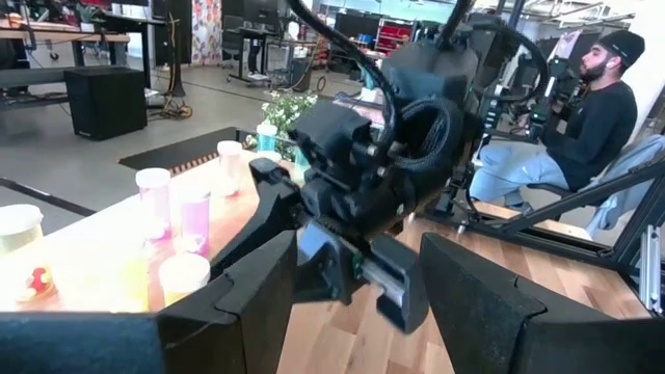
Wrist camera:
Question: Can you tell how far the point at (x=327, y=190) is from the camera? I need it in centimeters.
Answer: About 23.3 cm from the camera.

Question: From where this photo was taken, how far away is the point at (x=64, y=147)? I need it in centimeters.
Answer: Its depth is about 266.1 cm.

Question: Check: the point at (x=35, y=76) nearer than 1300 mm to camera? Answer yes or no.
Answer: no

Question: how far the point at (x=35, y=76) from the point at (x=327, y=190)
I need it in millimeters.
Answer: I'd say 3636 mm.

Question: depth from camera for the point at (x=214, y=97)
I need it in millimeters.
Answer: 4754 mm from the camera.

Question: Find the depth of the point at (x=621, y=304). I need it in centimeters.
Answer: 56.5 cm or so.

